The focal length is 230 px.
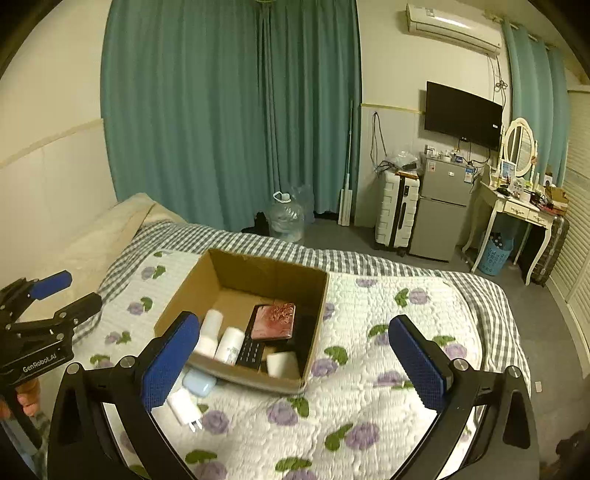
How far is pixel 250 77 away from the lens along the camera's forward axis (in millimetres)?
1601

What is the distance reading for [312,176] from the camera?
216.8cm

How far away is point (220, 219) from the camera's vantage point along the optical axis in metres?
1.703

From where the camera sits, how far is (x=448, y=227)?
1.463 m

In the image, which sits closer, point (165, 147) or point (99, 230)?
point (99, 230)

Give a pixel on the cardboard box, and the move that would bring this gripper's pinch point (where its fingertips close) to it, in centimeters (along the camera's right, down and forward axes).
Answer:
(236, 273), offset (-10.9, 1.1, 28.6)

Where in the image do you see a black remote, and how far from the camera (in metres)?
(251,349), 0.345 metres

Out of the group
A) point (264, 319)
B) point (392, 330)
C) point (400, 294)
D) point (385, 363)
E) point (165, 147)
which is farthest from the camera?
point (165, 147)

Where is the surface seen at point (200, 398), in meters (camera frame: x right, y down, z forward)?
(-0.148, 0.237, 0.280)

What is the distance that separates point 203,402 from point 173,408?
5.3 cm

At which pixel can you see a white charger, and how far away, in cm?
(183,404), 24.9 cm

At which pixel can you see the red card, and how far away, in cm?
(275,321), 37.2 cm

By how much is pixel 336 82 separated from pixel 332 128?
460 mm

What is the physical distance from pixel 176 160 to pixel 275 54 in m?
1.494

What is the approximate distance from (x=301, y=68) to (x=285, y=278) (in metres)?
2.134

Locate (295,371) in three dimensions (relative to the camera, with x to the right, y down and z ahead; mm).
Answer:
(2, 188, 313)

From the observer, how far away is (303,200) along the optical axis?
206.3cm

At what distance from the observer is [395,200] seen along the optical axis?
1519mm

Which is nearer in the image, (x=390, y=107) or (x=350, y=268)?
(x=350, y=268)

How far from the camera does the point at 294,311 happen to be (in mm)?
387

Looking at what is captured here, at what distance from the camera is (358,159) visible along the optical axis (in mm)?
1891
